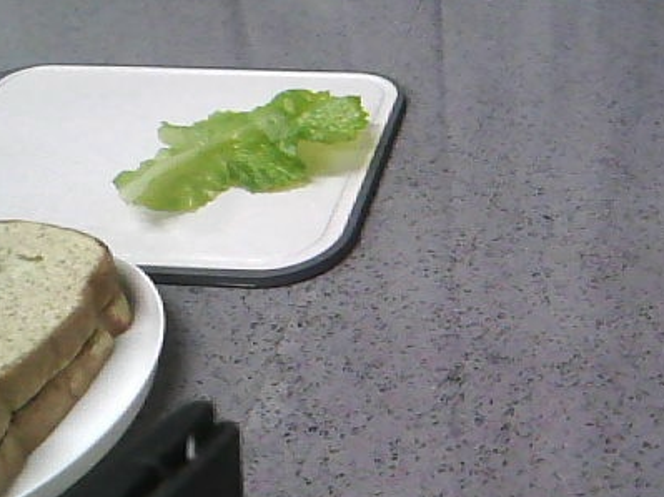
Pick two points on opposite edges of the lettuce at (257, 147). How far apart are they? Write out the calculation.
Real size ≈ 14.9 cm
Opposite edges: (116, 185), (368, 118)
Apparent size = sqrt((368 - 116)^2 + (185 - 118)^2) = 261 px
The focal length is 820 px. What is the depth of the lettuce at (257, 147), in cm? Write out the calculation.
Depth = focal length * real size / apparent size = 820 * 14.9 / 261 = 46.8 cm
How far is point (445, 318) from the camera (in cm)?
39.4
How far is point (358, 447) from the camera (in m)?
0.333
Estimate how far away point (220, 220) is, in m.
0.459
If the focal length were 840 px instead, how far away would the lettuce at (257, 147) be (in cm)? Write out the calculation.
Depth = focal length * real size / apparent size = 840 * 14.9 / 261 = 48.0 cm
